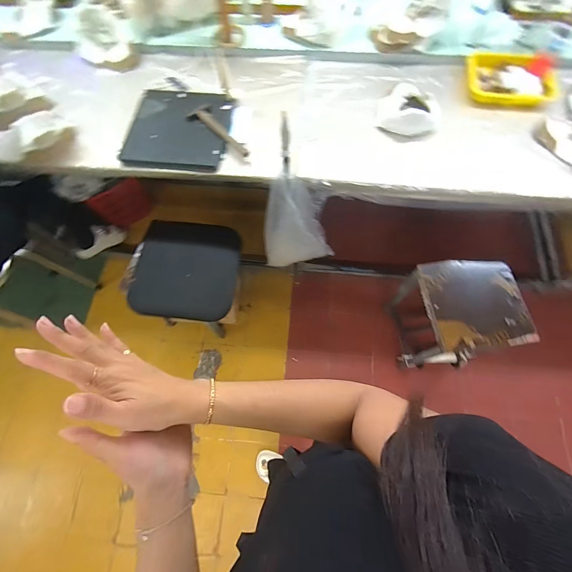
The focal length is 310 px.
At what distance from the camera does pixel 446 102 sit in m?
1.049

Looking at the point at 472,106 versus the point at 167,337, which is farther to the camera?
the point at 167,337

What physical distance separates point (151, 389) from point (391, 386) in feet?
4.065

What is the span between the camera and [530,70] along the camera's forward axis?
3.246 ft

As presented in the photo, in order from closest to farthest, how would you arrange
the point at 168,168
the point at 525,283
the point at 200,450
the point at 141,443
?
the point at 141,443
the point at 168,168
the point at 200,450
the point at 525,283

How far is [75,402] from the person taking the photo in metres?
0.257

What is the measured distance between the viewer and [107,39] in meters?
1.066

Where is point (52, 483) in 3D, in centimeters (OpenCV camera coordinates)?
(-94.9, 80.5, 126.0)

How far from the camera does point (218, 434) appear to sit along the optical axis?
1332 millimetres

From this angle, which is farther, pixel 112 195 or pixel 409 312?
pixel 112 195

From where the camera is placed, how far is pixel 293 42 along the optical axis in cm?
109.2

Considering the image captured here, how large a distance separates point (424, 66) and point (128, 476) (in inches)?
53.71

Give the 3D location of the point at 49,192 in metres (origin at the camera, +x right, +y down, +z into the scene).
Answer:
(-1.099, -0.436, 1.437)

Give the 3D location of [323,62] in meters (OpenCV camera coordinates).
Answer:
(0.131, -0.778, 1.078)

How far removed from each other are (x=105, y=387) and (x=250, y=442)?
120.3 cm

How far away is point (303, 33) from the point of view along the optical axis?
1.035m

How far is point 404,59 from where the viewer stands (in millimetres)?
1037

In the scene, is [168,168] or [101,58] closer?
[168,168]

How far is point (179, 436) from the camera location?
13.36 inches

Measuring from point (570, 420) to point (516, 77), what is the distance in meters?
1.350

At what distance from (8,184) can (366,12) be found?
135.8 cm

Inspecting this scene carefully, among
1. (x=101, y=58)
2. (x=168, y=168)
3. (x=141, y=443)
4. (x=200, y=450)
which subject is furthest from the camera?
(x=200, y=450)

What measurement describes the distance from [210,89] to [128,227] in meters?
0.891
